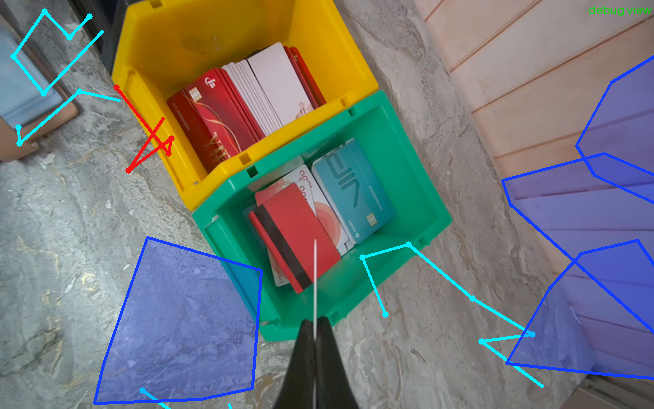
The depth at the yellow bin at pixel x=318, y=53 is 0.219 metres.
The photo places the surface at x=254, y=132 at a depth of 0.218 metres.
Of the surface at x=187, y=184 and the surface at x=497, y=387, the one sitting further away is the surface at x=497, y=387.
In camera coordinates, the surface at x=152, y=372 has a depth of 0.201 metres.
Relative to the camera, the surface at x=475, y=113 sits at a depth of 0.332 metres.
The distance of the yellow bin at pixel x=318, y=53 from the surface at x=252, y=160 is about 0.131 metres.
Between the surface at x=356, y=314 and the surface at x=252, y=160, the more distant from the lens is the surface at x=356, y=314.
